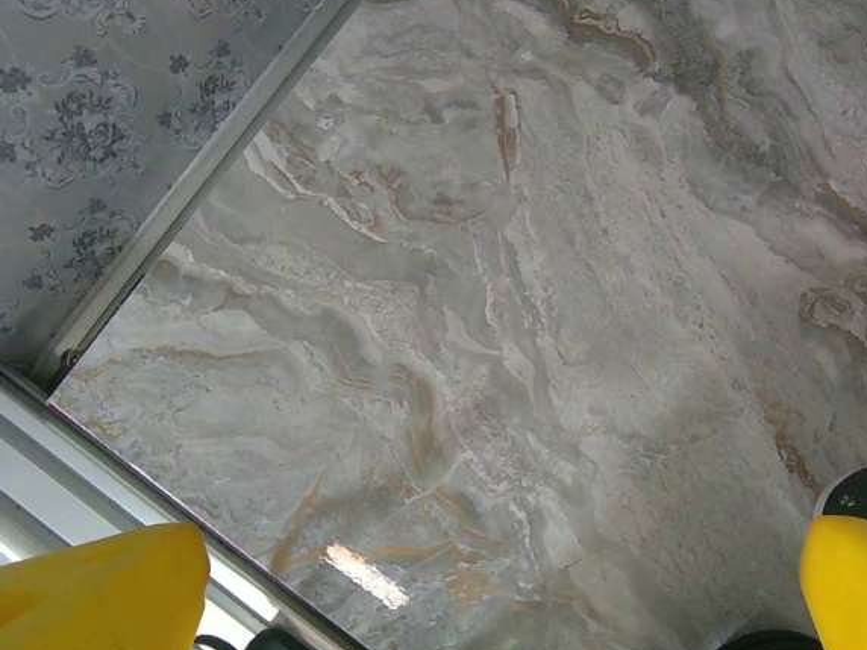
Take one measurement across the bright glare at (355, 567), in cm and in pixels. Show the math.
Real size ≈ 4.8 cm
Endpoints: (327, 546), (403, 603)
Apparent size = sqrt((403 - 327)^2 + (603 - 546)^2) = 95 px
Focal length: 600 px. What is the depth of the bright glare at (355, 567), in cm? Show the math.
Distance from the camera = focal length * real size / apparent size = 600 * 4.8 / 95 = 30.3 cm
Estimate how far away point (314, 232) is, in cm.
32.2
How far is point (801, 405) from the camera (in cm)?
30.5
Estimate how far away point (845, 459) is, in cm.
30.1
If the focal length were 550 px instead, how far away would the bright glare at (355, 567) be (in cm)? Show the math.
Distance from the camera = focal length * real size / apparent size = 550 * 4.8 / 95 = 27.8 cm
